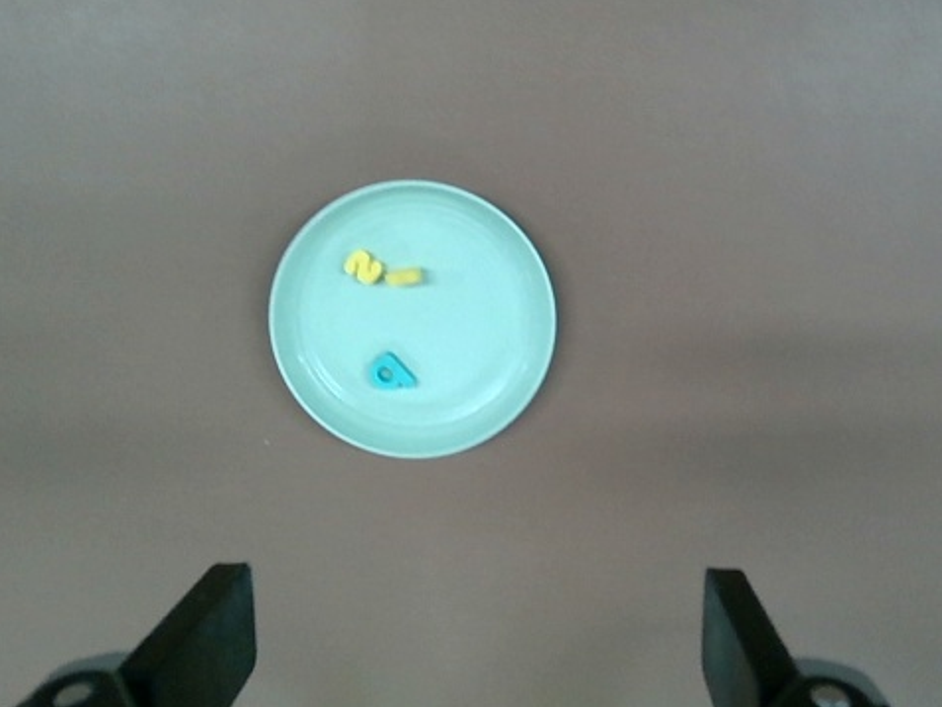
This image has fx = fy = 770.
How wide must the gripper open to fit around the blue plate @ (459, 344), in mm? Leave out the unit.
199
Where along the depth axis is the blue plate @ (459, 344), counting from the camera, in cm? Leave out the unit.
56.0
